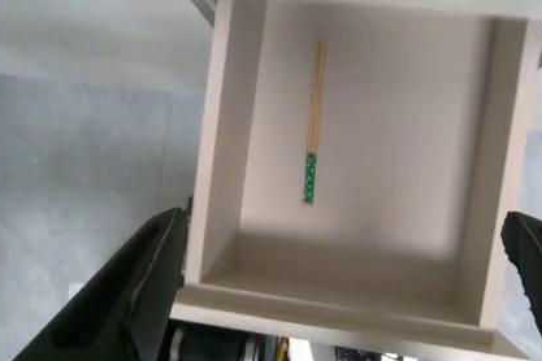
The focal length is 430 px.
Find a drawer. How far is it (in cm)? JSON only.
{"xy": [345, 305], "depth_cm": 49.0}
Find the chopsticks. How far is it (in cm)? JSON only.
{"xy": [313, 124], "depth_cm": 61.0}
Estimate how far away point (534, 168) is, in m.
0.877
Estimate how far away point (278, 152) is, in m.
0.614
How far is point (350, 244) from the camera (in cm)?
60.6
